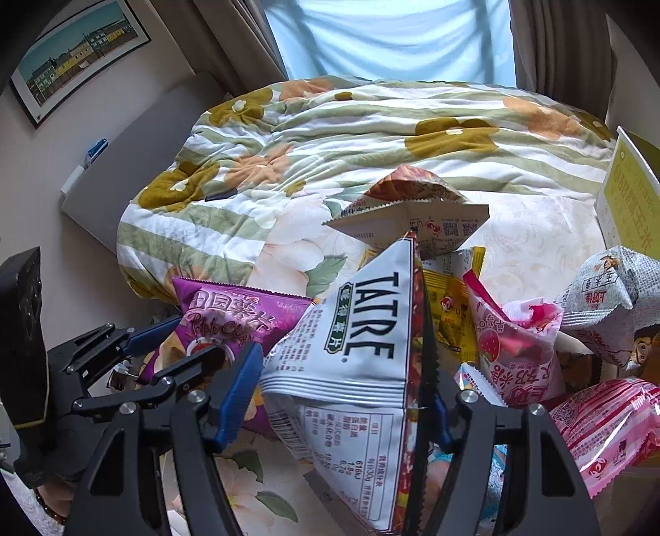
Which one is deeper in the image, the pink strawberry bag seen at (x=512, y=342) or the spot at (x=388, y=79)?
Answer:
the spot at (x=388, y=79)
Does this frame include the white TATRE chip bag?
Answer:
yes
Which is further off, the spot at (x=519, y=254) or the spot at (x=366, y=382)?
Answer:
the spot at (x=519, y=254)
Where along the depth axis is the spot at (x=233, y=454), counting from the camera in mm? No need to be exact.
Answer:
179 mm
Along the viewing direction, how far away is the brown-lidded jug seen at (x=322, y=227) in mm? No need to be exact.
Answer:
not in view
